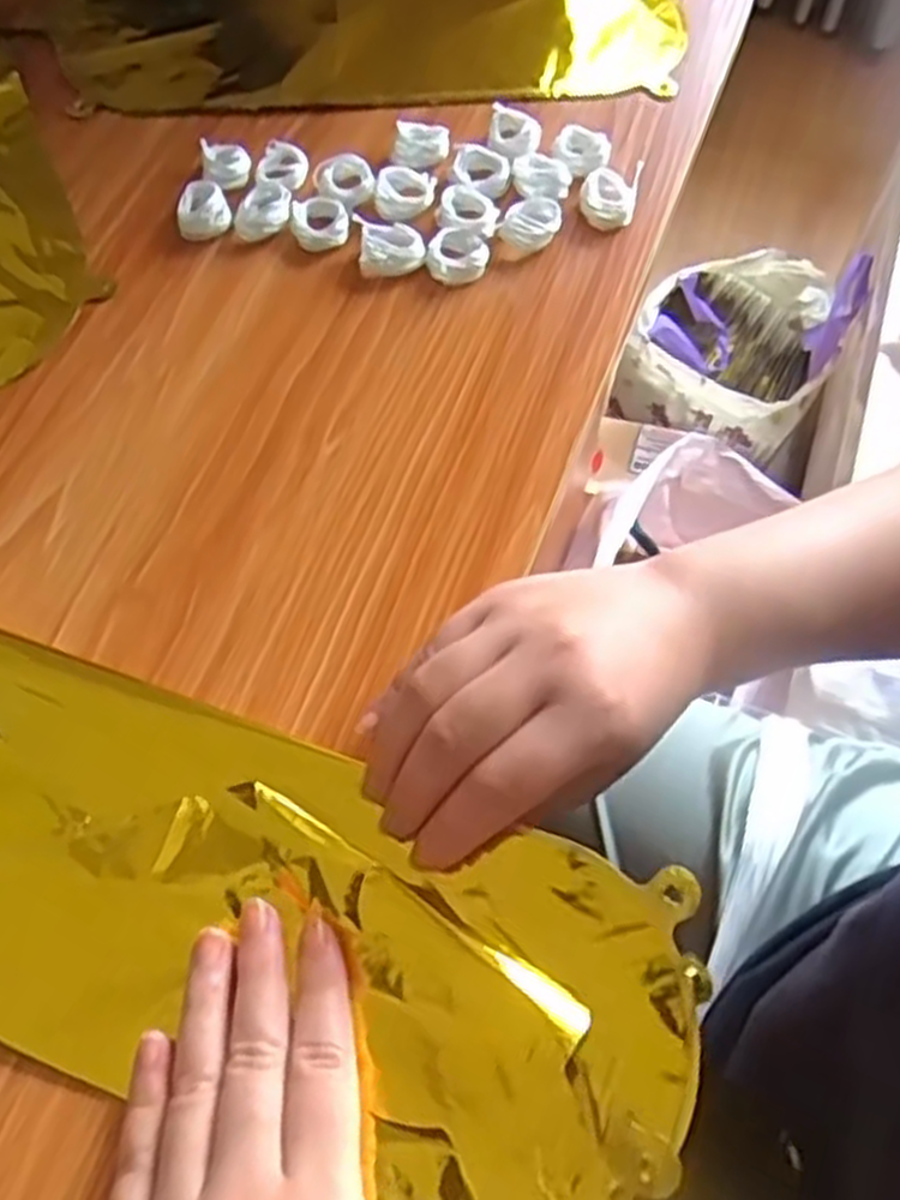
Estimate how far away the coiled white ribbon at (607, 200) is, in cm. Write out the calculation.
Opposite edges: (607, 166), (607, 232)
True size ≈ 3.3 cm
Size in pixels = 232 - 166 = 66 px
Focal length ≈ 970 px
Distance from the camera = focal length × true size / size in pixels = 970 × 3.3 / 66 = 48.5 cm
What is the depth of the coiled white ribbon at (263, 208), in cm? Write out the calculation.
Opposite edges: (260, 180), (259, 242)
True size ≈ 3.1 cm
Size in pixels = √((260 - 259)² + (242 - 180)²) = 62 px
Distance from the camera = focal length × true size / size in pixels = 970 × 3.1 / 62 = 48.5 cm
